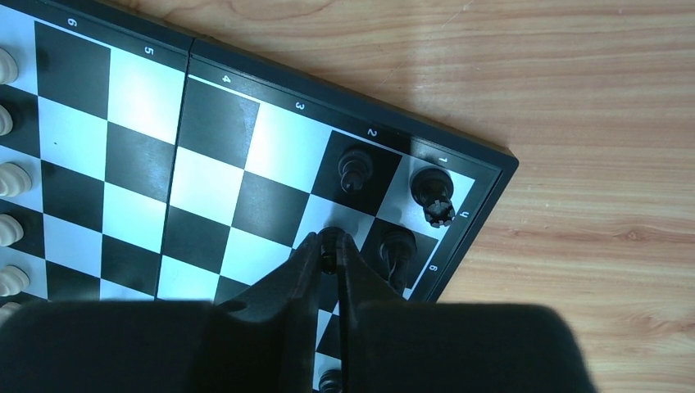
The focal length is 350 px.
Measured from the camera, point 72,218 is 181 millimeters away.
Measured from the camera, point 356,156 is 145 millimeters away.
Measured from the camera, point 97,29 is 140 millimeters away.
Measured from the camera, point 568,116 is 150 millimeters away.
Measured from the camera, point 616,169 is 158 millimeters away.
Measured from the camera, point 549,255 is 179 millimeters away.
